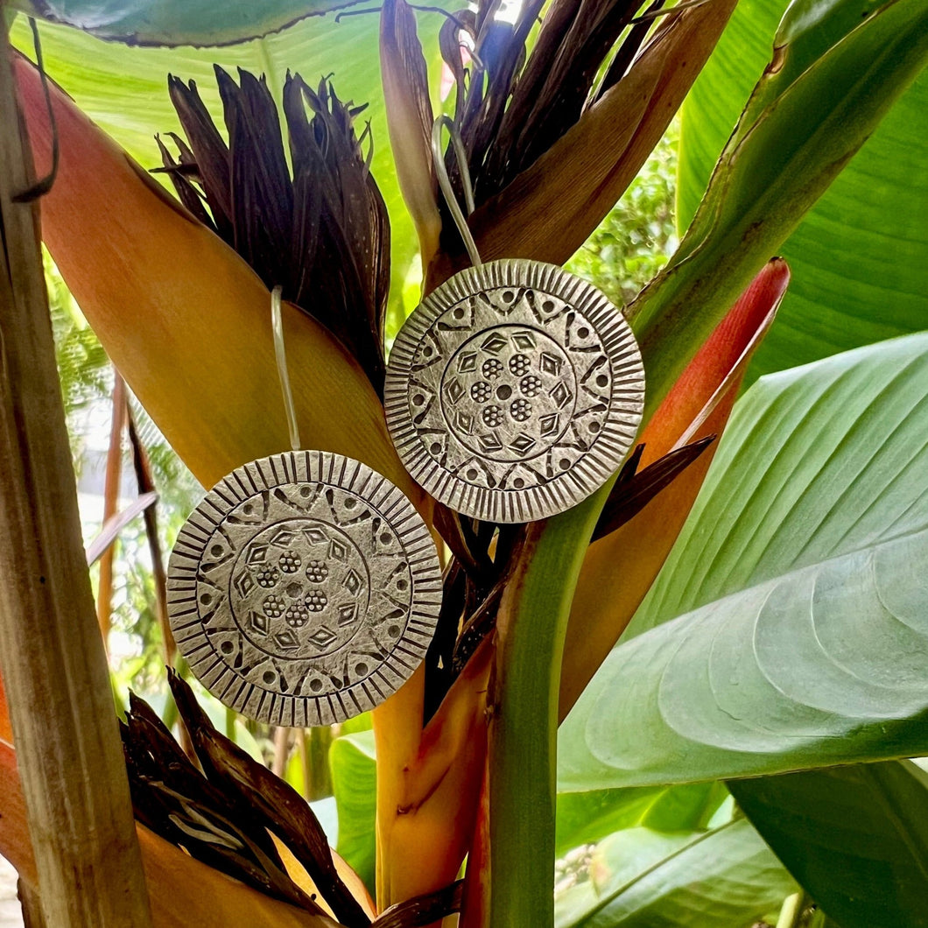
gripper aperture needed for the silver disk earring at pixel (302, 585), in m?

Best guess: 0.035 m.

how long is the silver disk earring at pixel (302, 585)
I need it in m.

It's about 0.056 m long.

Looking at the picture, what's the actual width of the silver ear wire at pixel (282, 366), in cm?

0.1 cm wide.

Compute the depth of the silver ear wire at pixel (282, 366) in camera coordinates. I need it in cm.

Somewhere near 16.0 cm.

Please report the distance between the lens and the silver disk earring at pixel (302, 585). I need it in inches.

Looks like 6.7 in.

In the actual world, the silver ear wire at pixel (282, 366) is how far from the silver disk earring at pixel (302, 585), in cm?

It comes to 3.0 cm.

